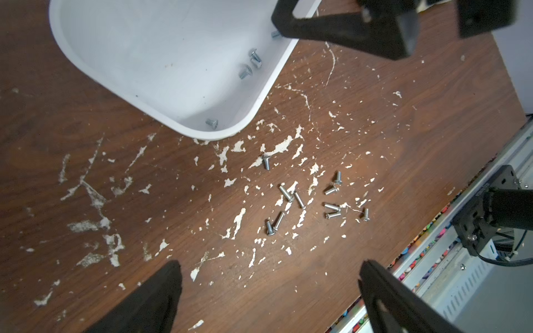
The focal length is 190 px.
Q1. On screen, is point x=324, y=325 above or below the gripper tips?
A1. Below

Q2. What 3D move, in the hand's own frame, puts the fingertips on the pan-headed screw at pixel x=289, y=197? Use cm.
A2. 2.6 right; 5.0 down; 12.7 forward

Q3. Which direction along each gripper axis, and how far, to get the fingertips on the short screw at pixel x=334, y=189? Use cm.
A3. 8.7 right; 5.2 down; 14.6 forward

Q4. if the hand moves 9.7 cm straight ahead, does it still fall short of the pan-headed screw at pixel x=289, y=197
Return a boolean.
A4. True

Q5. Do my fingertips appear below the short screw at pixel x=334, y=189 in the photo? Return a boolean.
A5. True

